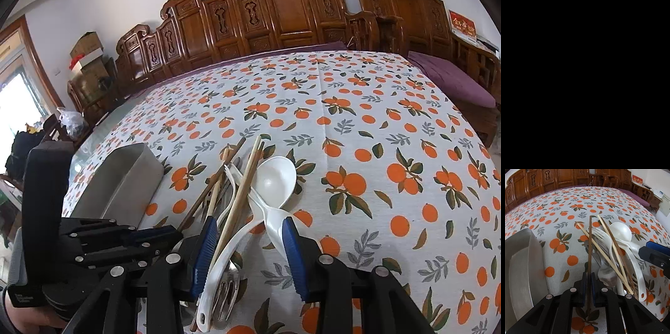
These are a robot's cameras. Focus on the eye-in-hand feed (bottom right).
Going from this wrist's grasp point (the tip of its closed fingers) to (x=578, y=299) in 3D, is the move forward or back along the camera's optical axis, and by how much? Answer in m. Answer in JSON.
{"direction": "back", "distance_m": 0.064}

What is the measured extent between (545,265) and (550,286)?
1.66 inches

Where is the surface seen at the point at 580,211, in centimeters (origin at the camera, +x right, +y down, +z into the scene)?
(-2.3, -12.6, 22.6)

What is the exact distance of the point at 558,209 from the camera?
0.239m

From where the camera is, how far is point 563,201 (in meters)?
0.274

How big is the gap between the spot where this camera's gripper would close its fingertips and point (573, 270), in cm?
2.8

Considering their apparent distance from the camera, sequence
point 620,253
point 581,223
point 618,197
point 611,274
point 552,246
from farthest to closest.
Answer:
point 618,197 > point 581,223 > point 552,246 > point 620,253 > point 611,274

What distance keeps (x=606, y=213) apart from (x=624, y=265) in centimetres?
18.0

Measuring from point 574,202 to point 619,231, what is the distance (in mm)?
219

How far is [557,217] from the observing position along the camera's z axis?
21.0 cm

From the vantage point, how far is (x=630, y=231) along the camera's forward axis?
154 millimetres

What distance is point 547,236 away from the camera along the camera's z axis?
6.76 inches

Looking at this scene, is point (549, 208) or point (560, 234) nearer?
point (560, 234)

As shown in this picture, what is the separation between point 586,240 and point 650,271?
167 millimetres

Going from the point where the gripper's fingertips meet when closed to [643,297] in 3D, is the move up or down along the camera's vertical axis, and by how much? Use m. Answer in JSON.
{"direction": "down", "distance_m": 0.032}

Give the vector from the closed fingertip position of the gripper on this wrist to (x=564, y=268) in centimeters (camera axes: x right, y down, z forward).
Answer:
(-4.4, -1.1, 0.5)

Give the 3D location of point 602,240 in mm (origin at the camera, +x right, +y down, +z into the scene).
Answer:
(30, -24, 159)

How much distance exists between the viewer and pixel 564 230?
18.2cm

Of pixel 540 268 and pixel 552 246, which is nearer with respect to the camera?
pixel 540 268

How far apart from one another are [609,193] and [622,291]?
0.509m

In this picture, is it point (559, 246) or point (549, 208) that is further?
point (549, 208)

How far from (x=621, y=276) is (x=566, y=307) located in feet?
0.305

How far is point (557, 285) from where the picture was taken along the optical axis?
118 millimetres

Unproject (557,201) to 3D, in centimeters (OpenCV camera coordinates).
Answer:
(-13.6, -22.7, 28.1)

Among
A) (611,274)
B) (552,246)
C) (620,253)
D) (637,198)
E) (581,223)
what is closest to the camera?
(611,274)

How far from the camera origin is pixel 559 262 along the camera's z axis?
140mm

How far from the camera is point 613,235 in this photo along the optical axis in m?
0.163
